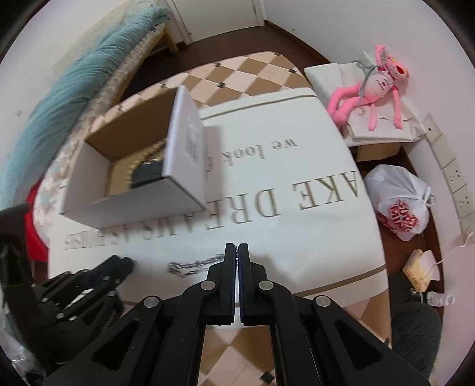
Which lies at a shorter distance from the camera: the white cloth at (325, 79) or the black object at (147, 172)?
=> black object
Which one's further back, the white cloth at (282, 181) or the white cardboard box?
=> white cloth
